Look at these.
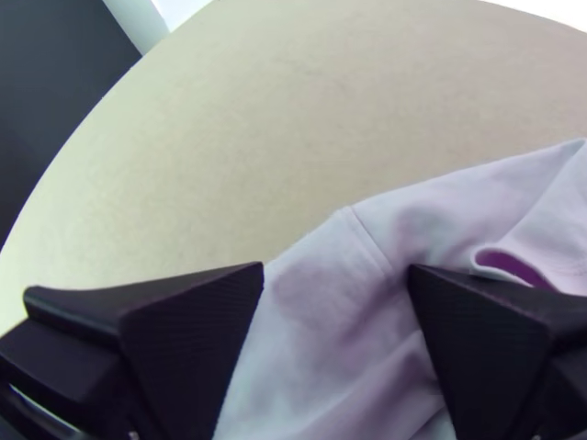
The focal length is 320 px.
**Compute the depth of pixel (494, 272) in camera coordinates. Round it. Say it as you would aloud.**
eight centimetres

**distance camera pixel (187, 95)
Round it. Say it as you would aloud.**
twenty-five centimetres

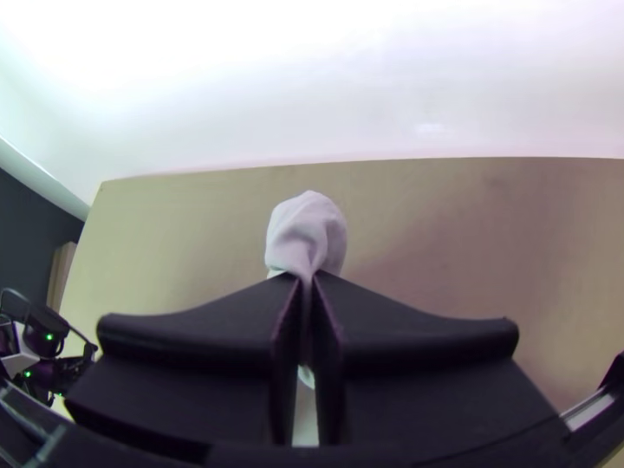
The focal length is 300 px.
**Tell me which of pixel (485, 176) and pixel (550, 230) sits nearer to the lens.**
pixel (550, 230)

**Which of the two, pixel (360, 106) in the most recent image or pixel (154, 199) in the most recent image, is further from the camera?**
pixel (154, 199) in the most recent image

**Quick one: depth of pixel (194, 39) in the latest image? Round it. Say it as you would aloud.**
twenty-seven centimetres

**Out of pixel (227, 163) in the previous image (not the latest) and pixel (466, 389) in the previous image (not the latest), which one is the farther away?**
pixel (227, 163) in the previous image (not the latest)

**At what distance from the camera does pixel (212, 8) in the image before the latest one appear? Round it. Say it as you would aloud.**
thirty-six centimetres

